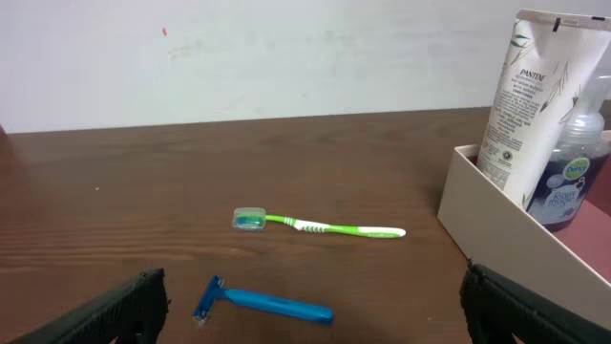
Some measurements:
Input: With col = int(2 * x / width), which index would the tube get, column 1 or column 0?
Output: column 1
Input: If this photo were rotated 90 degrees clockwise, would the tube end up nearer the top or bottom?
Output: bottom
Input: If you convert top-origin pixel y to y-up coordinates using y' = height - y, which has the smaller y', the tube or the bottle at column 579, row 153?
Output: the bottle
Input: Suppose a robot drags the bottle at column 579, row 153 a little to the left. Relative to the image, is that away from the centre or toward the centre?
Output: toward the centre
